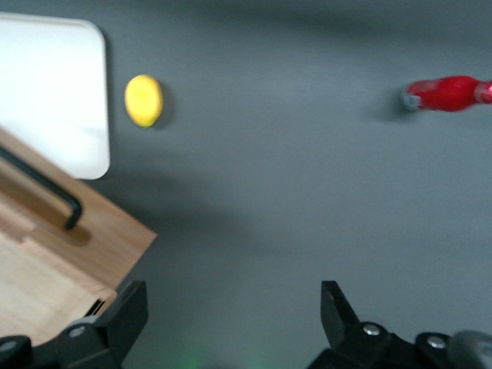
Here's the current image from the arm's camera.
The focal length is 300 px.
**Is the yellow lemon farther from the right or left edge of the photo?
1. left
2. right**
2.

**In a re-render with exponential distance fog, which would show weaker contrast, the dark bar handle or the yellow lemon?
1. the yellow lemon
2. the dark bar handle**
1.

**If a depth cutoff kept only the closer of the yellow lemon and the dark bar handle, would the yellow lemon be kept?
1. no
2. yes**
1.

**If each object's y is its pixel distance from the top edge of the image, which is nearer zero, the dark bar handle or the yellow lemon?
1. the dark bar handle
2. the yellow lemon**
2.

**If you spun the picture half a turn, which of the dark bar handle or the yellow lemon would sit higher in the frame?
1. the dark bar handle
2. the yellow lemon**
1.

